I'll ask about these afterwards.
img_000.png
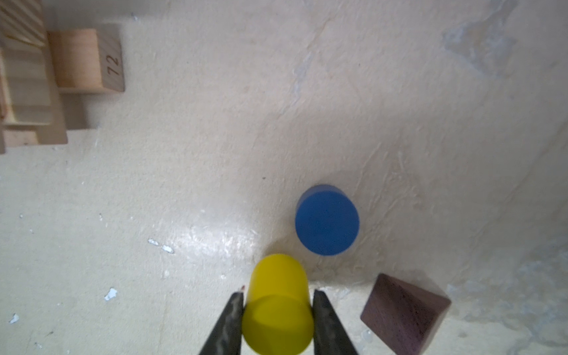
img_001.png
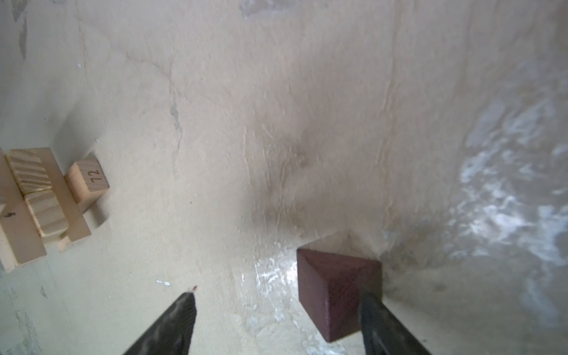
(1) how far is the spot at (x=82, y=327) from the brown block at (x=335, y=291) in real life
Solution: about 318 mm
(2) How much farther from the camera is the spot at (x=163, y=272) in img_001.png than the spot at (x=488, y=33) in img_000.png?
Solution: 63 mm
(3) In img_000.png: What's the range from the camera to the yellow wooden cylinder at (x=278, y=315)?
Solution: about 85 mm
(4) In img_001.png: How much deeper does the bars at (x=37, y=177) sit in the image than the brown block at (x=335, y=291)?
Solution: about 60 mm
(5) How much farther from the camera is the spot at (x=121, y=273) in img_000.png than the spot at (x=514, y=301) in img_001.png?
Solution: 53 mm
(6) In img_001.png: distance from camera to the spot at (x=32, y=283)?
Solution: about 290 mm
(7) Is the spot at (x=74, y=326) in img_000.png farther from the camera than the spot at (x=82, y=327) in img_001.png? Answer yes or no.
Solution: no
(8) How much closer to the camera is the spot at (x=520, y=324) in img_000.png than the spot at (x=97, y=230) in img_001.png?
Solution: 74 mm
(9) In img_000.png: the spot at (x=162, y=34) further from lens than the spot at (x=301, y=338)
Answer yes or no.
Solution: yes
